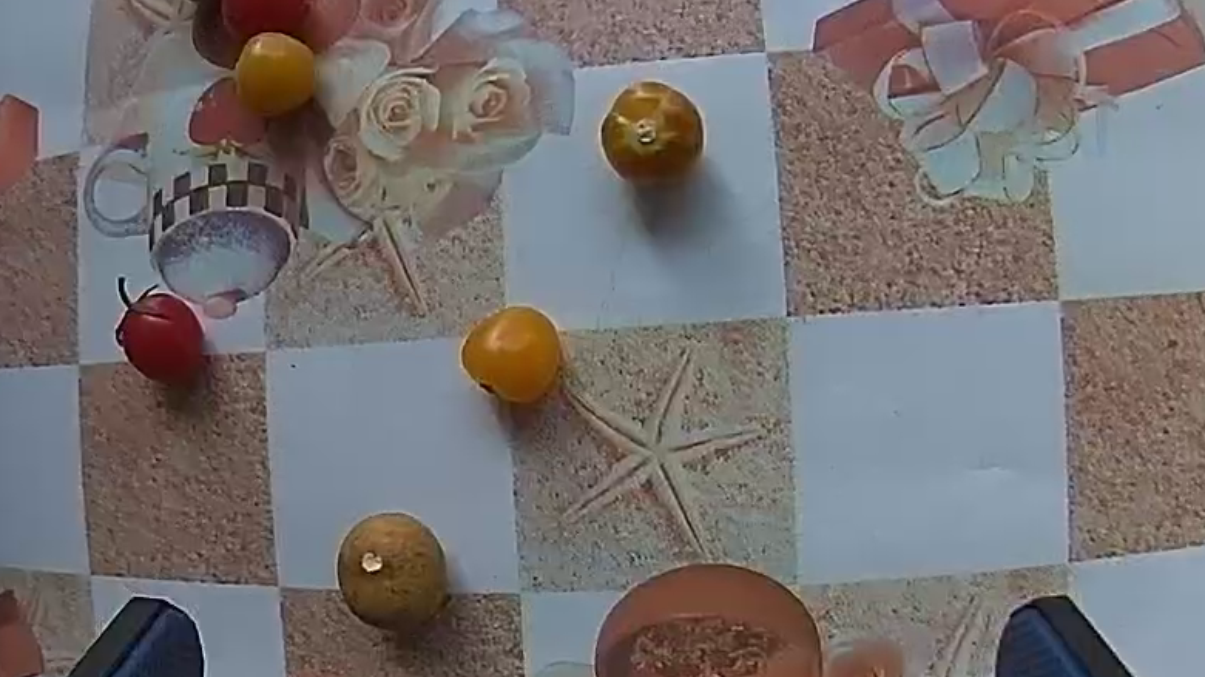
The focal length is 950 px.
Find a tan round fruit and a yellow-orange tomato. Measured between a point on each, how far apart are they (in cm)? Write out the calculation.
Tan round fruit: pixel (391, 568), depth ~ 20.3 cm
Yellow-orange tomato: pixel (511, 352), depth ~ 20.9 cm
Offset across the image ~ 5.5 cm
Depth offset = 20.9 - 20.3 = 0.6 cm
Total distance = sqrt(offset across the image**2 + depth offset**2) = sqrt(5.5**2 + 0.6**2) = 5.5 cm
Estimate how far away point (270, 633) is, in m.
0.233
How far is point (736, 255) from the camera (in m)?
0.218
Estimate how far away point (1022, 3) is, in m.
0.208
